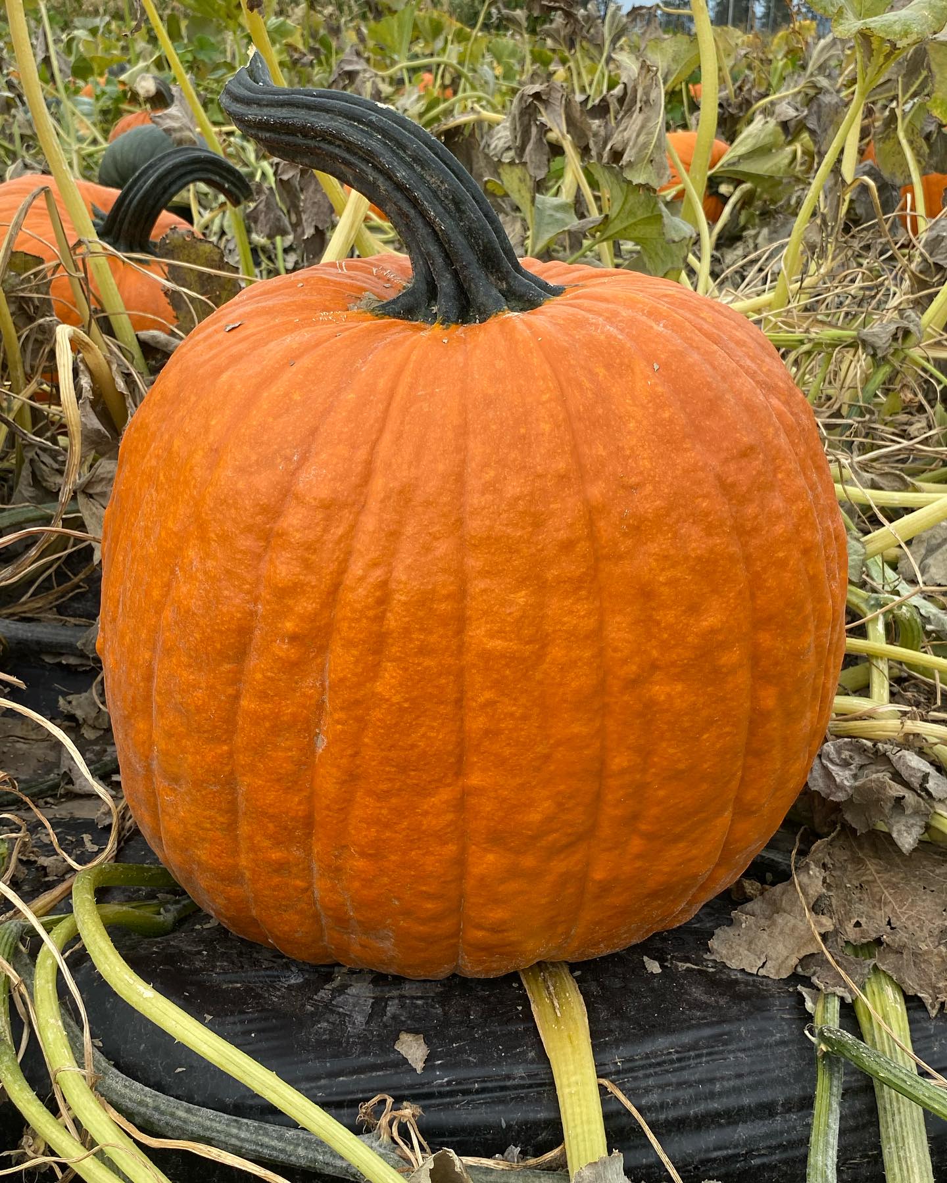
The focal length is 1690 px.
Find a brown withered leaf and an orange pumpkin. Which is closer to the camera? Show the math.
Brown withered leaf: at (773, 928), depth ≈ 85.9 cm
Orange pumpkin: at (461, 589), depth ≈ 72.8 cm
Comparison: 72.8 < 85.9
Closer: orange pumpkin
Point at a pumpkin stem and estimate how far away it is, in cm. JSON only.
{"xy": [398, 188], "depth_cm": 77.0}
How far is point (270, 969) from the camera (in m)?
0.836
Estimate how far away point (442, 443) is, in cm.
72.8
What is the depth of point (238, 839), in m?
0.784
